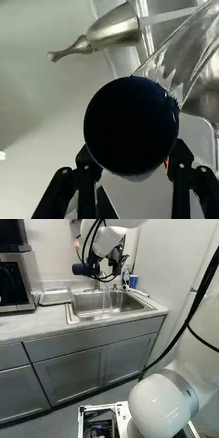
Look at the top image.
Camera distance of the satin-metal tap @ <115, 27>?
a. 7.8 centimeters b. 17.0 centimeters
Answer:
b. 17.0 centimeters
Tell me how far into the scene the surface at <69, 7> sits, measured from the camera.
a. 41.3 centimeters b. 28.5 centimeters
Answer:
a. 41.3 centimeters
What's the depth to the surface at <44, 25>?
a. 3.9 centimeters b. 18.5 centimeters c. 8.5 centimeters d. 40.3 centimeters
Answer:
d. 40.3 centimeters
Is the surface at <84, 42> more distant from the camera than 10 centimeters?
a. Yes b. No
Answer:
a. Yes
